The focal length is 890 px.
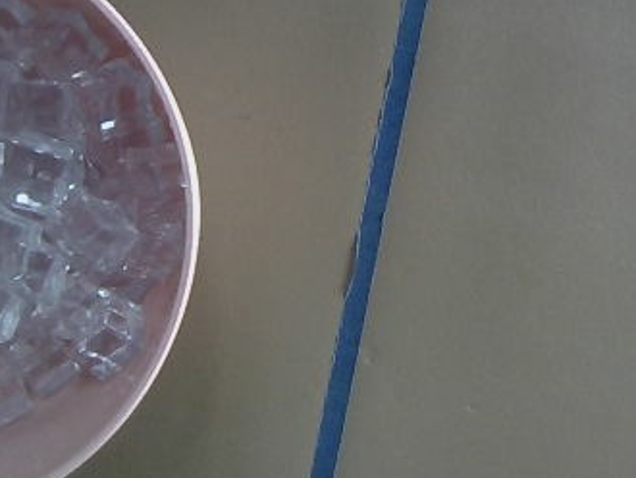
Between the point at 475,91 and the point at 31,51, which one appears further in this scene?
the point at 475,91

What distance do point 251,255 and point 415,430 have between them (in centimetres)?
10.4

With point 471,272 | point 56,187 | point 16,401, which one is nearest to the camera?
point 56,187

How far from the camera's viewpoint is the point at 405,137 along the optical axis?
38.4cm

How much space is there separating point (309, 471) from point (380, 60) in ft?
0.593

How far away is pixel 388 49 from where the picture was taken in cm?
38.1

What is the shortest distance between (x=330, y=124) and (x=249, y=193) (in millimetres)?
46

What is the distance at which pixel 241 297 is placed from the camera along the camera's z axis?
1.303ft

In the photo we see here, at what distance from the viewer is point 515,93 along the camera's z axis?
1.238 ft

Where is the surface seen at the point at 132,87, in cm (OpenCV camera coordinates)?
(-7.0, -5.7, 34.2)

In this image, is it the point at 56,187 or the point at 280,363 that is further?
the point at 280,363

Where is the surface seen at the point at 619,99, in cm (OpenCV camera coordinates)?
(13.1, -6.0, 37.3)

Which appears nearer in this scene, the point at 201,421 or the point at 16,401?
the point at 16,401

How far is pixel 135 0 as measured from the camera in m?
0.390

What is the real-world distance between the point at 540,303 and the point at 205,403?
0.497 feet

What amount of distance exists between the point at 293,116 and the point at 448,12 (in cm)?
8.1

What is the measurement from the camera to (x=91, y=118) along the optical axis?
34.6cm

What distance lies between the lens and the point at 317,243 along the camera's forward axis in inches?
15.43

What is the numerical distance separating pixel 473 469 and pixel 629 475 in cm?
6.8

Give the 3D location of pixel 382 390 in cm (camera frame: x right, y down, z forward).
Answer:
(2.8, 6.5, 39.5)

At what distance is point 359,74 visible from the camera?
383mm

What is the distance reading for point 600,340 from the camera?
384 millimetres

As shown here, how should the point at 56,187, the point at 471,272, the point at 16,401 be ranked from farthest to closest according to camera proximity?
the point at 471,272 → the point at 16,401 → the point at 56,187
